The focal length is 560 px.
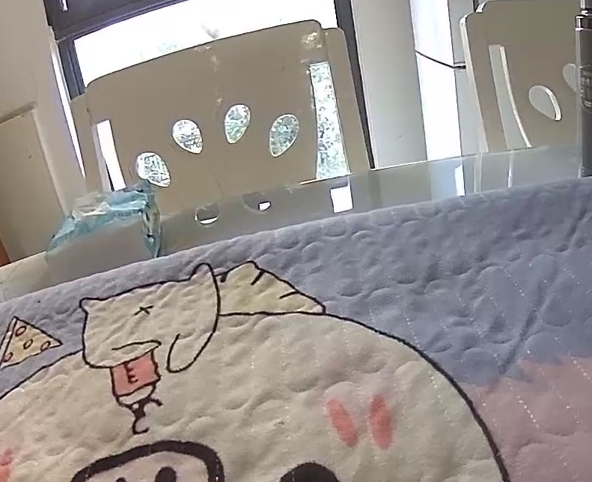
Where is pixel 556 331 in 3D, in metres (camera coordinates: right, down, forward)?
(0.118, 0.039, 0.232)

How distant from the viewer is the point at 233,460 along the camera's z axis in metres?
0.20

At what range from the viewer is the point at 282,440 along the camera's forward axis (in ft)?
0.68

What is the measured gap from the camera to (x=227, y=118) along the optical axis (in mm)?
709

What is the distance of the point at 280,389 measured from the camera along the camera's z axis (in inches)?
9.37

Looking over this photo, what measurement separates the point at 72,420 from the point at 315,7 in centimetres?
180.5

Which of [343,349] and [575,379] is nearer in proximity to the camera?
[575,379]

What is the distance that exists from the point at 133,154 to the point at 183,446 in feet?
1.83

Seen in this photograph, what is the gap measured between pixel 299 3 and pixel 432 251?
1709 millimetres

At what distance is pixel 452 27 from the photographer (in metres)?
1.10

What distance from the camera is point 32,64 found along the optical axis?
5.818 ft

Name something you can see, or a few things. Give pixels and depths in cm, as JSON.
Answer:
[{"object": "tissue pack", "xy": [108, 216], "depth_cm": 47.3}]

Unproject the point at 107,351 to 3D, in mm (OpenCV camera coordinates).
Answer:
(-109, 57, 301)

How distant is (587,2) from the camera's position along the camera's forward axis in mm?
372

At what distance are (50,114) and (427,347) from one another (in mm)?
1940

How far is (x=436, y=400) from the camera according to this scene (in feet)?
0.68

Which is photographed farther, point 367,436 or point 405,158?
point 405,158

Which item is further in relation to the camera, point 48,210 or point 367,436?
point 48,210
